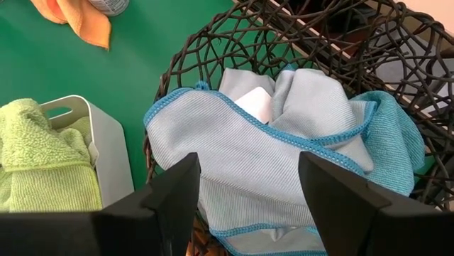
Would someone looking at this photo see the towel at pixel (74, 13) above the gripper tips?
yes
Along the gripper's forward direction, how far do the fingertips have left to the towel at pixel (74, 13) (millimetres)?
271
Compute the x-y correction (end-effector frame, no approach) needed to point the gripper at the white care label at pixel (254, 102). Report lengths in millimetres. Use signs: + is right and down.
14, -4
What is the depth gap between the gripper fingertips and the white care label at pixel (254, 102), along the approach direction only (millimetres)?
108
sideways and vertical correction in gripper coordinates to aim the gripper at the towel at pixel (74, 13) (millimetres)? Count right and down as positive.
-231, -96
